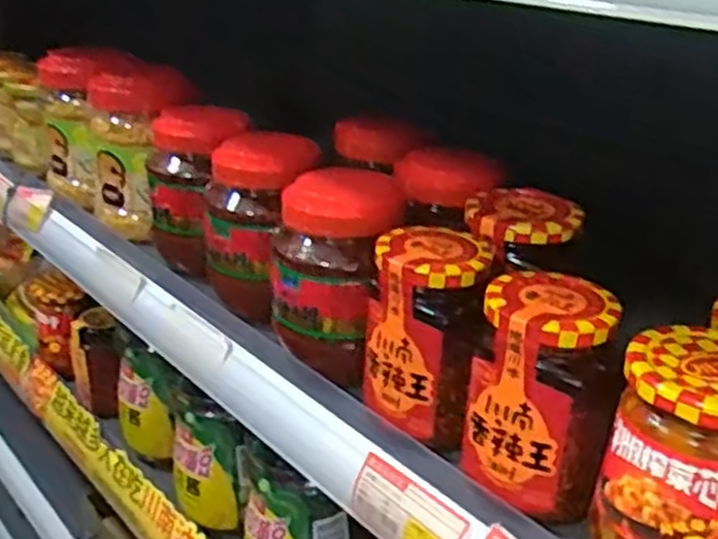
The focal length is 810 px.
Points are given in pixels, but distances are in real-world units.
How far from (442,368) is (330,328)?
0.090 metres

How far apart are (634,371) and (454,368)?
11.3 cm

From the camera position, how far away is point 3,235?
1.186 m

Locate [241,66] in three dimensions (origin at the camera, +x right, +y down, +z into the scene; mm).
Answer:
(-99, -171, 684)

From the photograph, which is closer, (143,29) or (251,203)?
(251,203)

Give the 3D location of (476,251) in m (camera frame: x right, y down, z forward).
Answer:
(0.059, -0.009, 0.410)

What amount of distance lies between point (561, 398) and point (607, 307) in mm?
45

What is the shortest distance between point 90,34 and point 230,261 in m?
0.286

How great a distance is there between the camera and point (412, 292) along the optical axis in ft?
1.298

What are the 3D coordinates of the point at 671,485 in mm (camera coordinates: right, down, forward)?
(119, 83, 308)

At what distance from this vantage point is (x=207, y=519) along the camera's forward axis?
2.174 ft

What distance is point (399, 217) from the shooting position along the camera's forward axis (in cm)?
47.4

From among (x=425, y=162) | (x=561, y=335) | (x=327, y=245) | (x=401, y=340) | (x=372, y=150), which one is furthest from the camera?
(x=372, y=150)

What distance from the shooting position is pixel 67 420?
849 millimetres

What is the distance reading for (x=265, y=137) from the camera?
55.1 cm

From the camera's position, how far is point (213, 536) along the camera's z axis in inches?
26.29

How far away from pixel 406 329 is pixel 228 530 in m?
0.346

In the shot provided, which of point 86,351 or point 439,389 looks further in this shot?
point 86,351

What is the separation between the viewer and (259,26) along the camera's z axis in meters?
0.665

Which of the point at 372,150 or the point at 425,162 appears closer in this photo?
the point at 425,162

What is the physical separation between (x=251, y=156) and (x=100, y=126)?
187 millimetres

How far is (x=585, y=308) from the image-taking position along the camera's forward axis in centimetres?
35.2

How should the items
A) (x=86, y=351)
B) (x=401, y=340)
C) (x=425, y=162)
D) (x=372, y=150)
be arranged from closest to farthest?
(x=401, y=340), (x=425, y=162), (x=372, y=150), (x=86, y=351)
